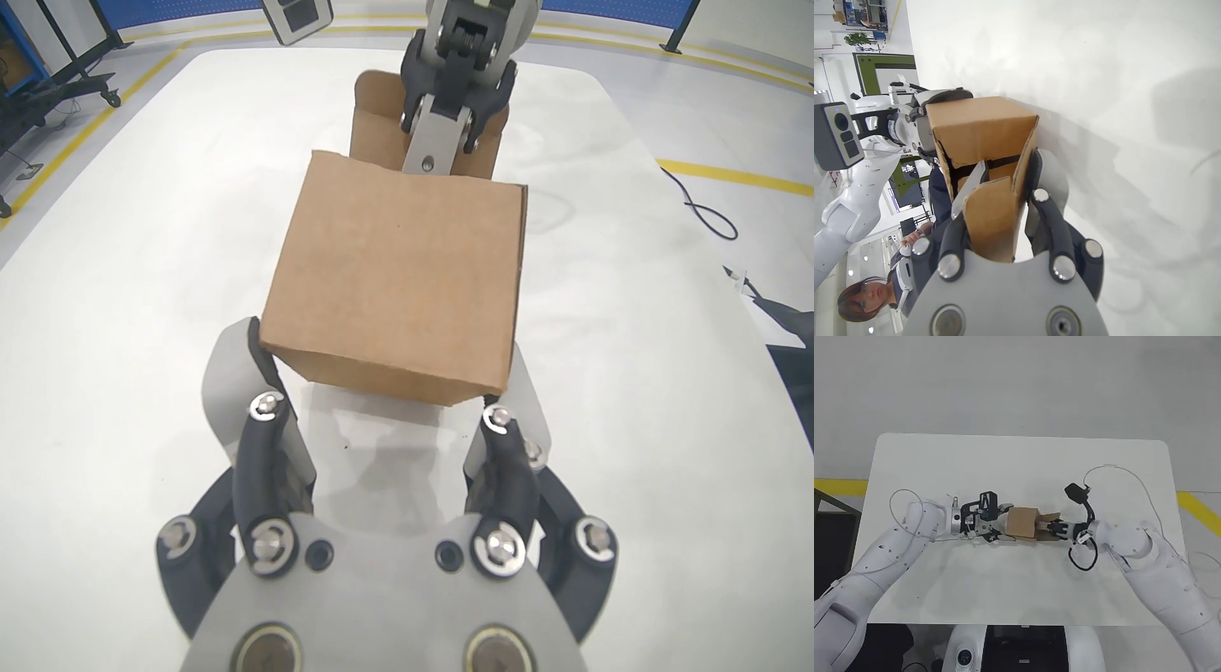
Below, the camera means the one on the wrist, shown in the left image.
Seen from the camera, of the spot at x=515, y=489 and the carton at x=394, y=288 the further one is the carton at x=394, y=288.
Of the spot at x=370, y=262 and the spot at x=369, y=14, the one with the larger depth is the spot at x=369, y=14.
Of the spot at x=88, y=62 and the spot at x=283, y=84, the one with the larger depth is the spot at x=88, y=62.
The spot at x=609, y=33 sits deeper in the scene than the spot at x=270, y=199, by 71 inches.
The real-world distance between the spot at x=609, y=33 and the carton at x=394, y=288 is approximately 137 inches.
Taking depth into account, the spot at x=270, y=199 and the spot at x=369, y=14 are 116 inches apart.
